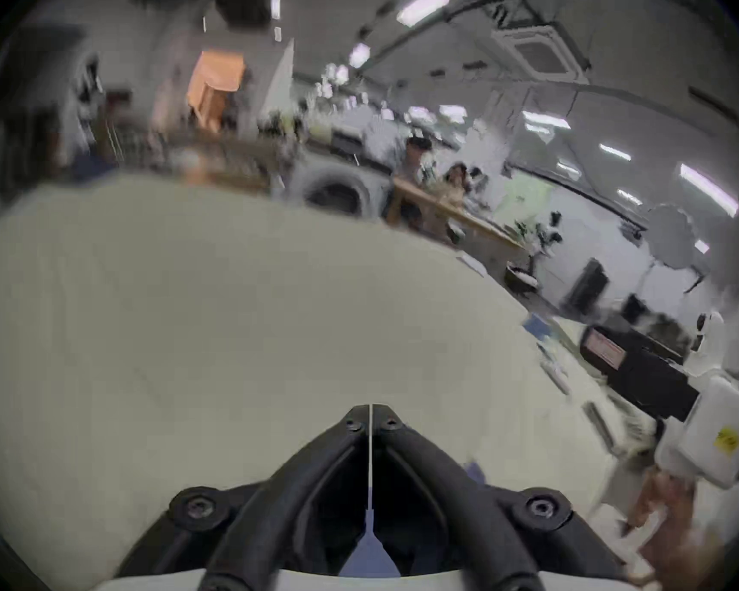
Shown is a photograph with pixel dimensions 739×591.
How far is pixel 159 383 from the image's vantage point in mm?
181

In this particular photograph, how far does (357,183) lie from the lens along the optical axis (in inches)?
53.56

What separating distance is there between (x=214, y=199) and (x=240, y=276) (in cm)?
45.6

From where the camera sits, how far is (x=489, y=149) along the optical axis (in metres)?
5.468

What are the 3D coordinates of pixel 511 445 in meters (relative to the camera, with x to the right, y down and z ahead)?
(0.219, 0.229, 0.289)

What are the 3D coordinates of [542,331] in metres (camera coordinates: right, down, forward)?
(0.623, 0.129, 0.739)

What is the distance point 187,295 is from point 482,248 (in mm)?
5147

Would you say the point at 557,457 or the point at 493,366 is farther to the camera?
the point at 493,366

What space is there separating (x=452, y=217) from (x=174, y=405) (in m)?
1.865

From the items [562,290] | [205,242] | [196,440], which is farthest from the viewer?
[562,290]

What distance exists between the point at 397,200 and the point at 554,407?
4.852 feet

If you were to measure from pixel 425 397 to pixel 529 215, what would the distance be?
524.2cm

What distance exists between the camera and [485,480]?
22.9 centimetres

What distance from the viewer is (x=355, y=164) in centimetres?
127.9

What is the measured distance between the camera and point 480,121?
517.6 centimetres

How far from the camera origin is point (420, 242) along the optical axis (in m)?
1.084

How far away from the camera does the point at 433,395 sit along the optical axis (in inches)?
13.00

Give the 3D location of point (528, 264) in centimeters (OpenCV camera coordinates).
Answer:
(278.4, -55.4, 370.5)

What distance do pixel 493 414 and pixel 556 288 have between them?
4.758 metres

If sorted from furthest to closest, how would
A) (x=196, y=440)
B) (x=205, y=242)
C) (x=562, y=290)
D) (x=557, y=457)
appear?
(x=562, y=290) → (x=205, y=242) → (x=557, y=457) → (x=196, y=440)

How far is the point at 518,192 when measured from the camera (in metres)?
4.449

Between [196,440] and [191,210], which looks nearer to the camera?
[196,440]

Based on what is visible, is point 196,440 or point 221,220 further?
point 221,220
